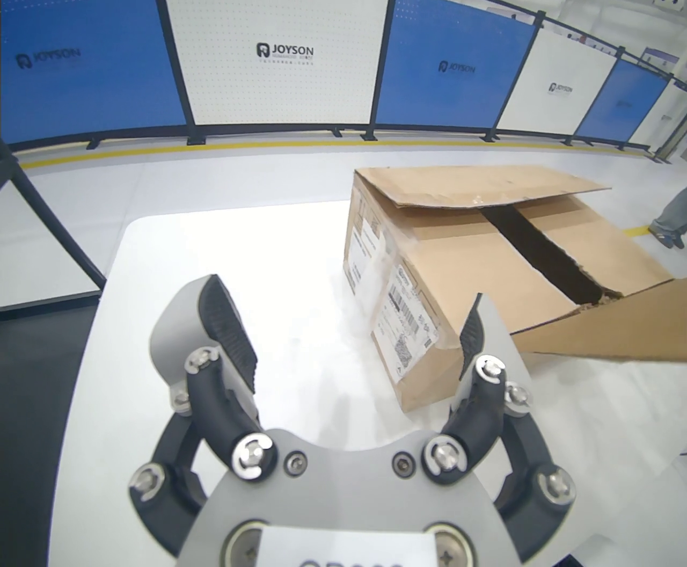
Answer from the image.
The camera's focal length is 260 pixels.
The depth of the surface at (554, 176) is 13.1 in.
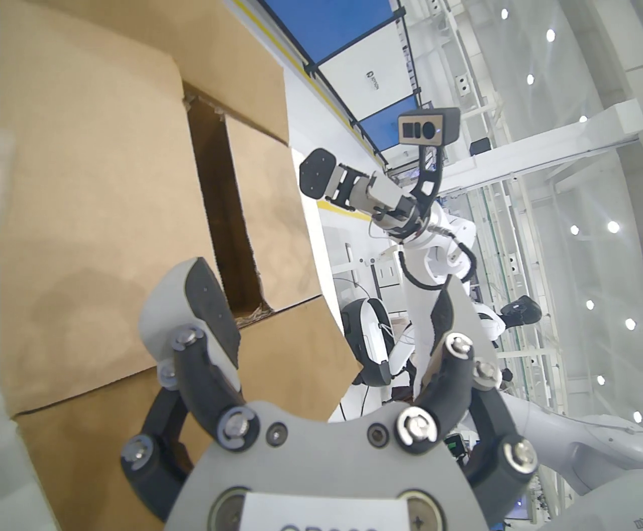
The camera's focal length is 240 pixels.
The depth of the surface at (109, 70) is 5.9 in.
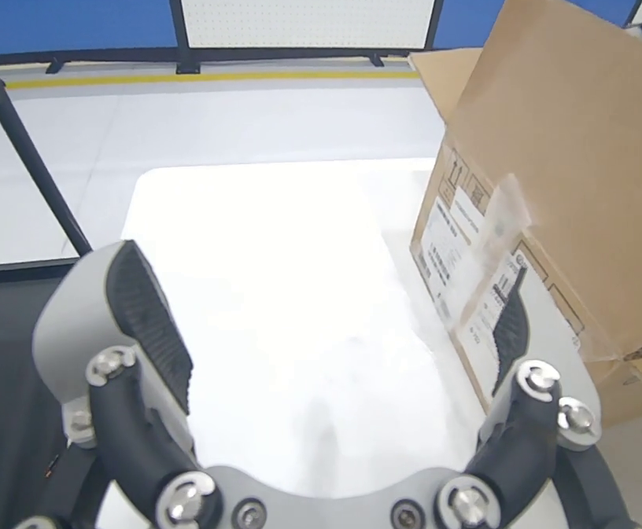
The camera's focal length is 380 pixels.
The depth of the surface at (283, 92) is 83.5 in.
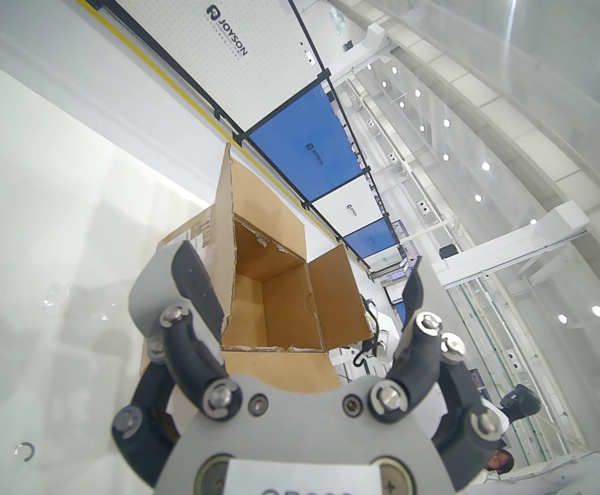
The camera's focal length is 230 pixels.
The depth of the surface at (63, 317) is 10.4 in.
